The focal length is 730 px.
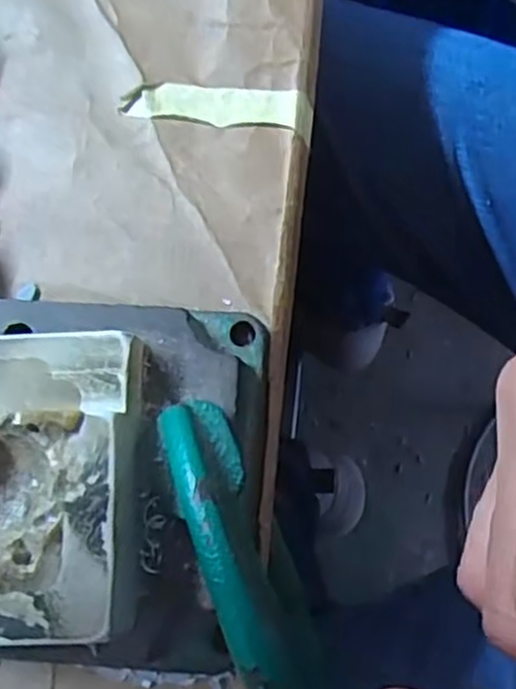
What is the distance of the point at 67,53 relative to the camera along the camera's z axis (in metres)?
0.291

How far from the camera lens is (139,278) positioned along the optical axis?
26.7 cm

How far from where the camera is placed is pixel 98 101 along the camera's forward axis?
0.285 meters

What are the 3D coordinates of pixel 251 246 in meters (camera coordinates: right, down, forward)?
(-0.002, -0.036, 0.266)

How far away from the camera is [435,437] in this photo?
0.923 meters

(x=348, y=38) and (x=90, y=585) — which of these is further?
(x=348, y=38)

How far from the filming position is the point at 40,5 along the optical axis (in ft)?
0.971

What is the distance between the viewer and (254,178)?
0.890 ft

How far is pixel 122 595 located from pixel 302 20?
0.724 ft

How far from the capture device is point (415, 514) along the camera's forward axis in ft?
2.980

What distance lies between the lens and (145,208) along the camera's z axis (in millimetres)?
273

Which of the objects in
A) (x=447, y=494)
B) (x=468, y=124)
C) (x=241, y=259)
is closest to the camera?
(x=241, y=259)

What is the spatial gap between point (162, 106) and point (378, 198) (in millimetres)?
147

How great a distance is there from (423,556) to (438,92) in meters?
0.686

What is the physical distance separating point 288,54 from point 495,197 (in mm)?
137

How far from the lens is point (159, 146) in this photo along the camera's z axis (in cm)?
27.6

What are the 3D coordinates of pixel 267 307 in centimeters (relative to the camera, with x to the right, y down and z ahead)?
(0.3, -1.3, 25.9)

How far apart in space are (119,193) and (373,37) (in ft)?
0.556

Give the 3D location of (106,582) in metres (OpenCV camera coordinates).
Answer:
(-0.038, 0.059, 0.191)

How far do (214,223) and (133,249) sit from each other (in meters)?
0.032

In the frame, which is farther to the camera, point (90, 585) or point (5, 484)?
point (5, 484)

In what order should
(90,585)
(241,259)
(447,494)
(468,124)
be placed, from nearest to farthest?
(90,585) → (241,259) → (468,124) → (447,494)
